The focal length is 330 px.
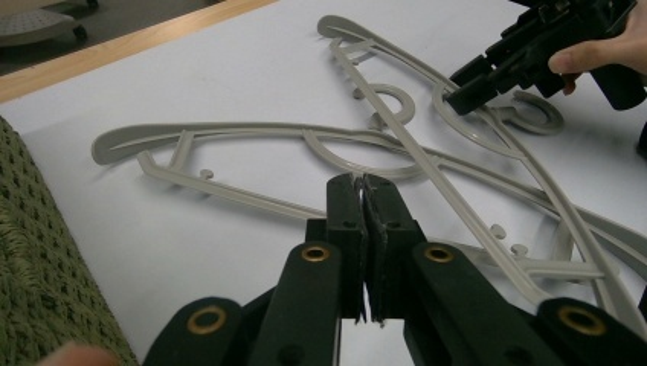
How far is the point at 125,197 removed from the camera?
253 millimetres

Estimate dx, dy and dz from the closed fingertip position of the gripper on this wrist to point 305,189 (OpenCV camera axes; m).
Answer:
(-0.024, -0.002, 0.147)

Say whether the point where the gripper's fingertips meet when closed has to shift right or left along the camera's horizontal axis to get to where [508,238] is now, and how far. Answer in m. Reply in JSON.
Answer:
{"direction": "right", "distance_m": 0.122}

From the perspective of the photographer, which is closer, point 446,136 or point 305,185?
point 305,185

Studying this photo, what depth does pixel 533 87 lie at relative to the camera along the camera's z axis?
35.0cm

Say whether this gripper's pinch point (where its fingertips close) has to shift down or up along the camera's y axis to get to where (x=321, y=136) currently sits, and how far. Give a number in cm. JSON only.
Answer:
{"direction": "up", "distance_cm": 4.8}

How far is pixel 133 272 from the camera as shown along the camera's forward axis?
216mm

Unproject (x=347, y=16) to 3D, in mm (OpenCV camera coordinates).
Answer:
(31, -227, 448)

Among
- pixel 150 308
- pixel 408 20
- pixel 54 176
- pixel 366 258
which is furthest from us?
pixel 408 20

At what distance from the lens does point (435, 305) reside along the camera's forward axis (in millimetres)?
60

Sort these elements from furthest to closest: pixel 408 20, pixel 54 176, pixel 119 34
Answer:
pixel 119 34, pixel 408 20, pixel 54 176

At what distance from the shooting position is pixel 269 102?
1.076ft

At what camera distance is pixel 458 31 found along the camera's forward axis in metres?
0.43

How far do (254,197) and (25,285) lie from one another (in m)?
0.13

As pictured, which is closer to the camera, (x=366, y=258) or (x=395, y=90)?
(x=366, y=258)

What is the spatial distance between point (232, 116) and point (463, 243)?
22.8 cm

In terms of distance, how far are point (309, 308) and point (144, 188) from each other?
0.806 ft

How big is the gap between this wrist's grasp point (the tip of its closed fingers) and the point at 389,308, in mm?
41

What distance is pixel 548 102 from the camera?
1.090 ft

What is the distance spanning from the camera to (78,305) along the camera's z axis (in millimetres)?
164

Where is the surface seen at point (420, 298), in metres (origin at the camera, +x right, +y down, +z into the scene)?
(0.020, 0.024, 0.067)

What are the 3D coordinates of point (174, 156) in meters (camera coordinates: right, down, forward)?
(-0.118, -0.021, 0.260)

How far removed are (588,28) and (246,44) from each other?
0.33 metres

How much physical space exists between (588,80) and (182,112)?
1.414ft

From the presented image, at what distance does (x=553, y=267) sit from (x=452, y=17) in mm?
372

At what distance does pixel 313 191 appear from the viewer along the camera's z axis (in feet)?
0.85

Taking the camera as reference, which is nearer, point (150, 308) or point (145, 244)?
point (150, 308)
